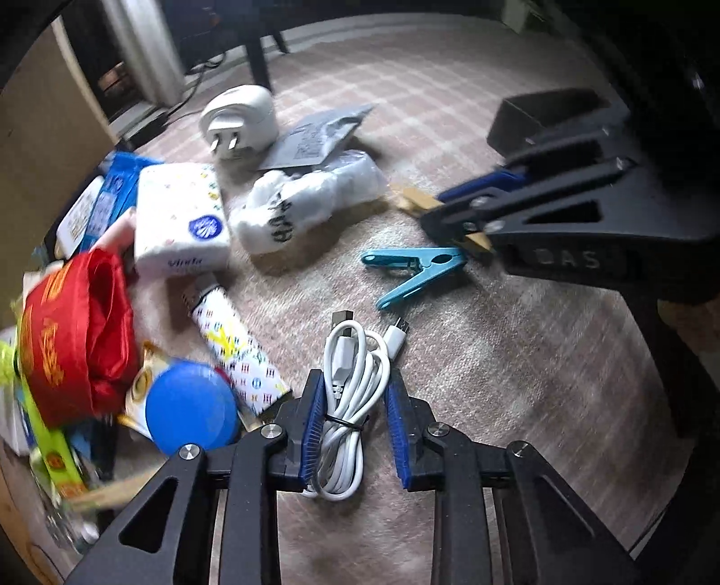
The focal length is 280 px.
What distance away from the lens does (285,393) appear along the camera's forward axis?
4.69 inches

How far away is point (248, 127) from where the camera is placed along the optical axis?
14.3cm

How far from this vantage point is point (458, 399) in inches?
4.84

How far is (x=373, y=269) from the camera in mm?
144

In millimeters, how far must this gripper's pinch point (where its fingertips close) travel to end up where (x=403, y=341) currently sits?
29

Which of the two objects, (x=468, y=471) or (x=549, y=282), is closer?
(x=468, y=471)

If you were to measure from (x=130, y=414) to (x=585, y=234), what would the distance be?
194 mm

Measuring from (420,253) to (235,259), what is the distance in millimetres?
102

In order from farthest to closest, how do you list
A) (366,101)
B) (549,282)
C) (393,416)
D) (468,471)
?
(366,101), (549,282), (393,416), (468,471)

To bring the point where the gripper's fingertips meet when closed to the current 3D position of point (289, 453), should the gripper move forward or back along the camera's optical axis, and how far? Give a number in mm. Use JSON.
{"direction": "back", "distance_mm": 60}

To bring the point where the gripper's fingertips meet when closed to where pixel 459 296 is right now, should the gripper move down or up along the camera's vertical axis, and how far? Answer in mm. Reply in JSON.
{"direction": "up", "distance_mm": 39}

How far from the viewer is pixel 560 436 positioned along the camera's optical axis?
113mm

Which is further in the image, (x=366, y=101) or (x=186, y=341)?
(x=366, y=101)

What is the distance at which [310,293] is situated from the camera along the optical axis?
140 mm

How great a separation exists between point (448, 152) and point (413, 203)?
0.08 m

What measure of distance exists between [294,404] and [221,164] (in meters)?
0.18

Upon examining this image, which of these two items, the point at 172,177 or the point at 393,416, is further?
the point at 172,177

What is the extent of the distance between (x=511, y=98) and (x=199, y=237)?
23.0cm

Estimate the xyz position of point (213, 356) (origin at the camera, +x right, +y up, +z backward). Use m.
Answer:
(-0.074, -0.027, -0.130)

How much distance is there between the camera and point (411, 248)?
14.8 cm

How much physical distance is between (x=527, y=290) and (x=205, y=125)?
0.752ft

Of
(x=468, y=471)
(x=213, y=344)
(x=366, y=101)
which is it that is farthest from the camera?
(x=366, y=101)

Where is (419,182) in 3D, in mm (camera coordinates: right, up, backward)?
(41, 80, -164)

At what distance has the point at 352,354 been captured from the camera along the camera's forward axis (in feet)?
0.39

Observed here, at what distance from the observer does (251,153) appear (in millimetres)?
171

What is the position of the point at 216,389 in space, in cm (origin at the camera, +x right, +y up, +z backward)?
(-6.4, -3.8, -11.1)

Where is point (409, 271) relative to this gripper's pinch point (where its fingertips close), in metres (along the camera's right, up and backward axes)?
(0.029, 0.053, -0.012)
